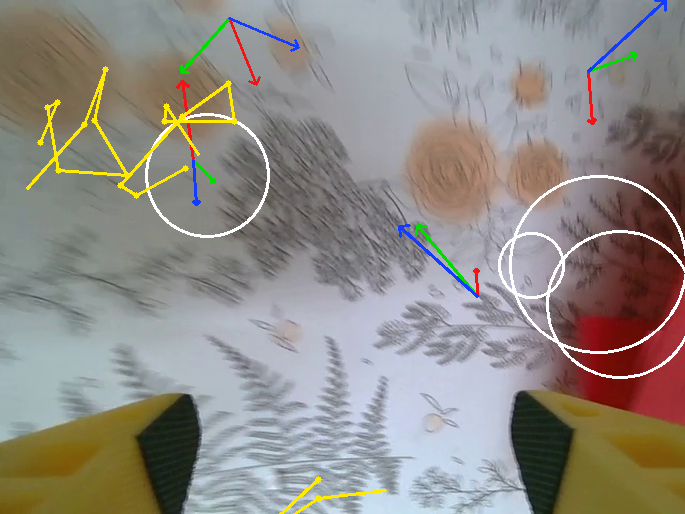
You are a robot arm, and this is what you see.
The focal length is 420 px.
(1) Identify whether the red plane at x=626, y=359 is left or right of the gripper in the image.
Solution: Right.
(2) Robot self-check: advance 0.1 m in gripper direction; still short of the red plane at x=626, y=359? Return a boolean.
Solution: False
